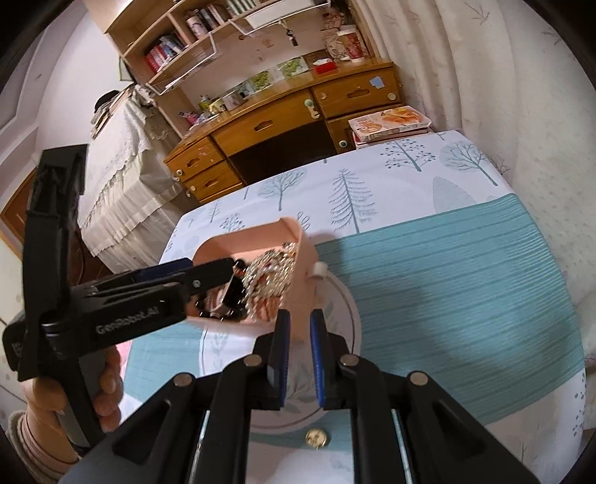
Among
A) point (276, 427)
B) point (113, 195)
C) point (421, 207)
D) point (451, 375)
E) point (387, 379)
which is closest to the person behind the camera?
point (387, 379)

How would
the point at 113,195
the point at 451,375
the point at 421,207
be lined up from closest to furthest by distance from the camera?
the point at 451,375
the point at 421,207
the point at 113,195

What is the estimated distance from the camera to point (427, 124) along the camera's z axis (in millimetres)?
527

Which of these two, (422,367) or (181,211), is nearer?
(422,367)

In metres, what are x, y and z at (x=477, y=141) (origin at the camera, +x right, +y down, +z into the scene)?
(0.399, -0.258, 0.344)

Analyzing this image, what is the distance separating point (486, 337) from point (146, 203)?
149.5 centimetres

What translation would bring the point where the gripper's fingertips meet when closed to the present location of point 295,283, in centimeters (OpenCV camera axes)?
(-0.5, -1.1, 8.1)

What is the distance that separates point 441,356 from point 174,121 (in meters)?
1.546

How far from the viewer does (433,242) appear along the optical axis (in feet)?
0.711

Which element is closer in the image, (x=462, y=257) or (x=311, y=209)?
(x=462, y=257)

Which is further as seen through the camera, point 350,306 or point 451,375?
point 350,306

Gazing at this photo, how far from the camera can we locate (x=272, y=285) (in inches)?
9.91

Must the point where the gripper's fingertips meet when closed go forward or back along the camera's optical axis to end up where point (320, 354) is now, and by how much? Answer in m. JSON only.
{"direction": "back", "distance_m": 0.045}

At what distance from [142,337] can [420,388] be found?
0.451 metres

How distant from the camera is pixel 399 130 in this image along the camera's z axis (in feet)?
1.839

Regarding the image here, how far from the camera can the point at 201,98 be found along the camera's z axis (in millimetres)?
1138

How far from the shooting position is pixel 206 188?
1.147 metres

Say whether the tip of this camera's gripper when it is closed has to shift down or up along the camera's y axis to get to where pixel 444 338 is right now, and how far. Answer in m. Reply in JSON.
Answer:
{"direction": "down", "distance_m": 0.035}

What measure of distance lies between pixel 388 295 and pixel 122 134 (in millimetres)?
1537

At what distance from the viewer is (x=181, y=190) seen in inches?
47.30

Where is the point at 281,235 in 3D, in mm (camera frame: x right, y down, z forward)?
(-23, -27, 291)

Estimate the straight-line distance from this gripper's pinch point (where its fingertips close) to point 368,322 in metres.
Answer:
0.101

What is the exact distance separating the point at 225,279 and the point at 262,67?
1440 millimetres

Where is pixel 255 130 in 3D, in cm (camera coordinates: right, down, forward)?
(-19.0, -55.0, 87.6)

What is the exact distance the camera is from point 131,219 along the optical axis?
1212 mm

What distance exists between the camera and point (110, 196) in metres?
1.128

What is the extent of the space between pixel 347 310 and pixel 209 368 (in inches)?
7.16
